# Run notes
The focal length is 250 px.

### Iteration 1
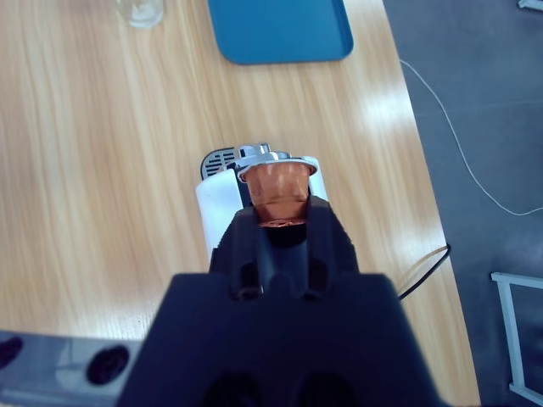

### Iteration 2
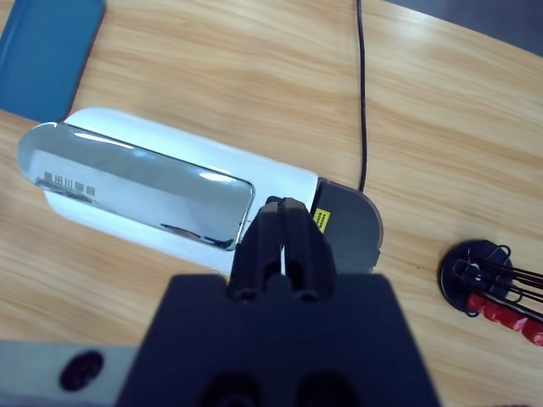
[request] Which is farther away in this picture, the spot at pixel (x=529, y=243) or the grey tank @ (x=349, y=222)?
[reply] the spot at pixel (x=529, y=243)
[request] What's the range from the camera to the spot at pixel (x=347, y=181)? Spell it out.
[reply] thirty-eight centimetres
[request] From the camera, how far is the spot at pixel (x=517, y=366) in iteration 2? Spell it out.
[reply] thirty-eight centimetres
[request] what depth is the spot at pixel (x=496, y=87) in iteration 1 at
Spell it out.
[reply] one hundred sixty-two centimetres
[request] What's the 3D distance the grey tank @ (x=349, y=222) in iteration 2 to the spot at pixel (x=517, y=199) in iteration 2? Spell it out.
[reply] thirty-four centimetres
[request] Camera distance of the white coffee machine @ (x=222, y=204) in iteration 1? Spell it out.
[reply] seventeen centimetres
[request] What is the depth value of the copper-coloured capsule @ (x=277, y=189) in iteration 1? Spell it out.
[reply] eleven centimetres
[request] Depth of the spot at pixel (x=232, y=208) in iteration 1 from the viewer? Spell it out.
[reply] sixteen centimetres
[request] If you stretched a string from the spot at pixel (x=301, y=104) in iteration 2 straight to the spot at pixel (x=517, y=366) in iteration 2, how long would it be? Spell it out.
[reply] fifty-three centimetres
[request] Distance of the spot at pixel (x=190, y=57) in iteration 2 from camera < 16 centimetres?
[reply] no
